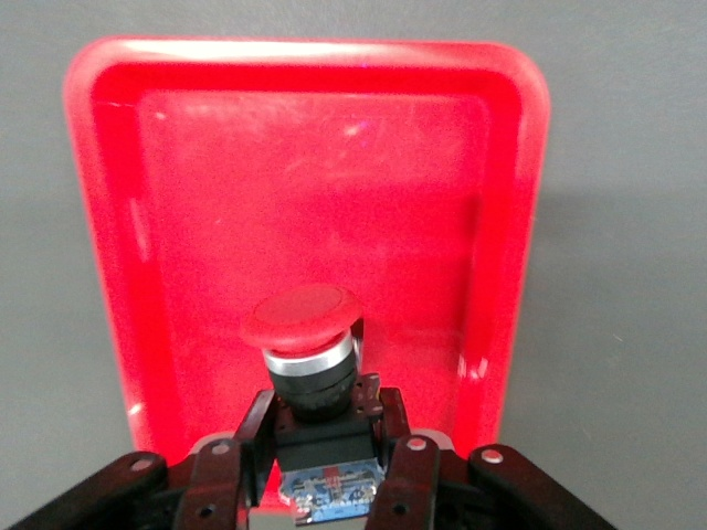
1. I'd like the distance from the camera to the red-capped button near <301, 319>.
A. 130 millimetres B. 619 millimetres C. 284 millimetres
A
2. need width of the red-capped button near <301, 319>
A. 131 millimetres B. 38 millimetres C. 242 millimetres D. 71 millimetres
B
